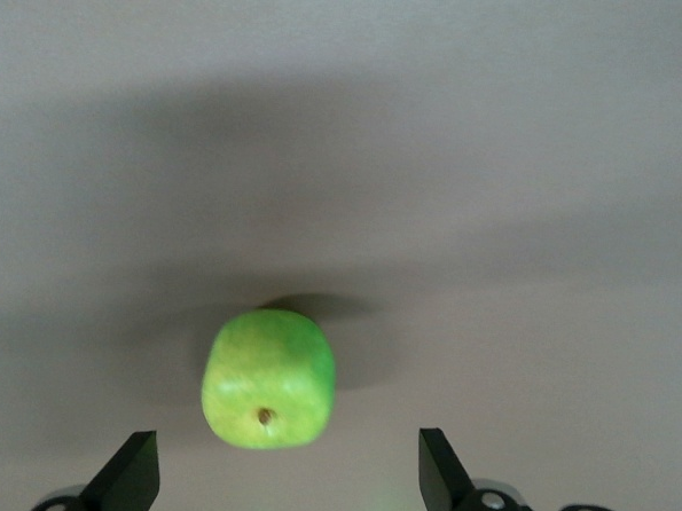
fingertip-to-apple distance	7.1 cm
